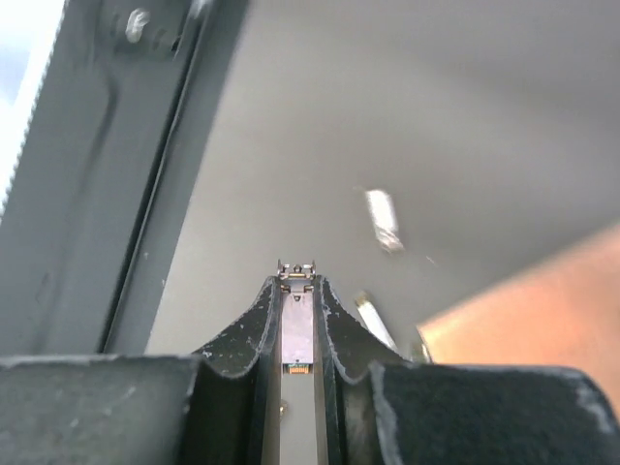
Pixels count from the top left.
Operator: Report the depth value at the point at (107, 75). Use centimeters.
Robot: approx. 33.5 centimeters
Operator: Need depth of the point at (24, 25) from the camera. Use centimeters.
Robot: approx. 33.8 centimeters
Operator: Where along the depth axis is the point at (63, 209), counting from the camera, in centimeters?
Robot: approx. 33.3 centimeters
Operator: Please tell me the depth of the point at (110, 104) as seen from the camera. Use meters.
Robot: approx. 0.335 meters
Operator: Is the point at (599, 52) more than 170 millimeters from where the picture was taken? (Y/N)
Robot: Y
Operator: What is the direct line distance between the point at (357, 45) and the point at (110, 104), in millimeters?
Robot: approx. 230 millimeters
